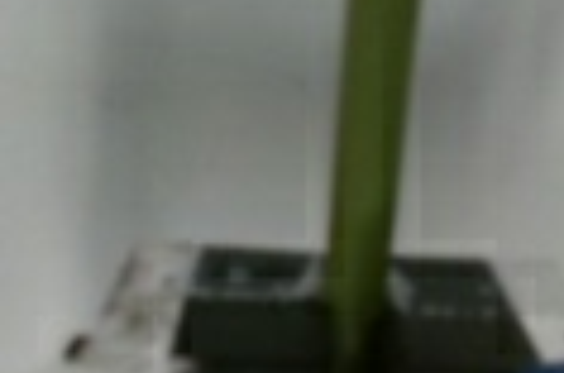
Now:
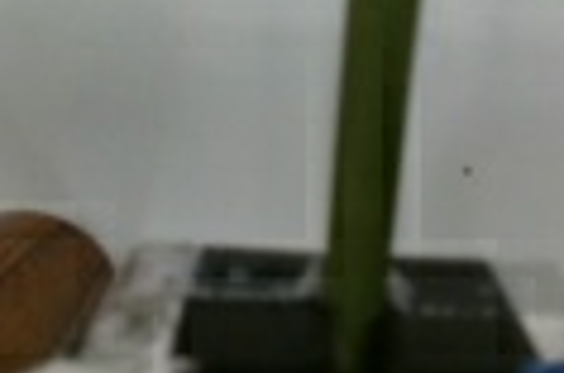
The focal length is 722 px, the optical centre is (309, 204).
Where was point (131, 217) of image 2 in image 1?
out of view
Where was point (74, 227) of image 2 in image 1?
out of view
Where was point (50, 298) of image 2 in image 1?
out of view
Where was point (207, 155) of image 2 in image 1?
out of view
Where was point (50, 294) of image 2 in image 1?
out of view
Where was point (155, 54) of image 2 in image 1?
out of view
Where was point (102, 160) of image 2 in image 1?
out of view
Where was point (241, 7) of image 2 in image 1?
out of view
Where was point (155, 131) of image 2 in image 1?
out of view
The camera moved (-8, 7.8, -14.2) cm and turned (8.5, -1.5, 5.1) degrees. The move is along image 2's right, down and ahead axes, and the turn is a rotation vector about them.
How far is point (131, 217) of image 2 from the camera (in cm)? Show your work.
Match in image 1: out of view, so can't triangulate
Depth ≈ 35.4 cm
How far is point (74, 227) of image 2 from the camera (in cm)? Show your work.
Match in image 1: out of view, so can't triangulate
Depth ≈ 35.1 cm
